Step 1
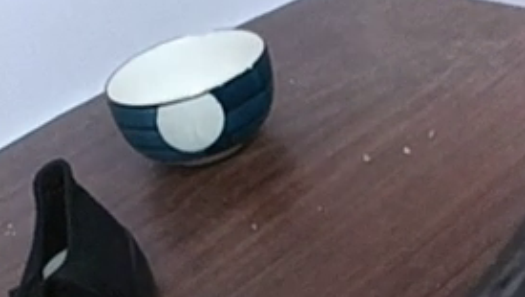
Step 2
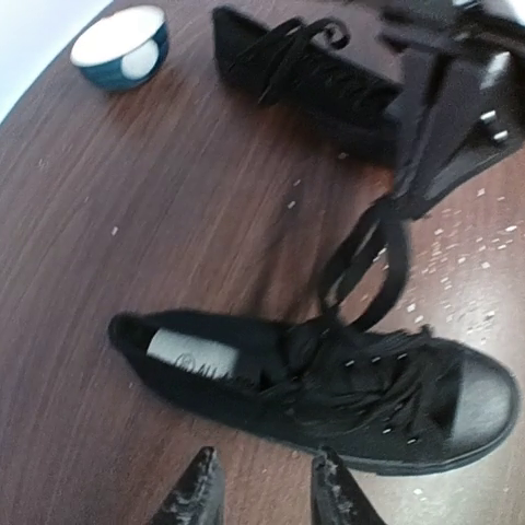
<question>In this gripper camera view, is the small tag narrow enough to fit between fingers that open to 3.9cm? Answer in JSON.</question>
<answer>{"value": true}</answer>
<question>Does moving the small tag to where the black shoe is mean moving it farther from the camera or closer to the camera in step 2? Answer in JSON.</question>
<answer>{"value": "farther"}</answer>
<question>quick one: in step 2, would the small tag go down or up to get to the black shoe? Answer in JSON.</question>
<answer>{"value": "up"}</answer>
